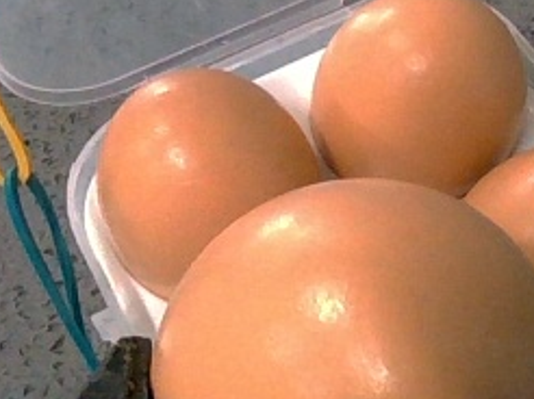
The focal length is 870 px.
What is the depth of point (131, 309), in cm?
15.2
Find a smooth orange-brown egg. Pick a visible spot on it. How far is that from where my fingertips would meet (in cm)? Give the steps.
Where the fingertips would meet: pixel (319, 363), depth ≈ 10.0 cm
Smooth orange-brown egg: pixel (420, 76), depth ≈ 15.8 cm
Ahead = object depth - fingertip depth = 15.8 - 10.0 = 5.8 cm
Right of the fingertips ≈ 2.3 cm
Down from the fingertips ≈ -3.9 cm
Total distance = √(ahead² + right² + down²) = √(5.8² + 2.3² + (-3.9)²) = 7.4 cm
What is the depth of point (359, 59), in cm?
16.2
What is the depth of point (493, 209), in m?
0.141
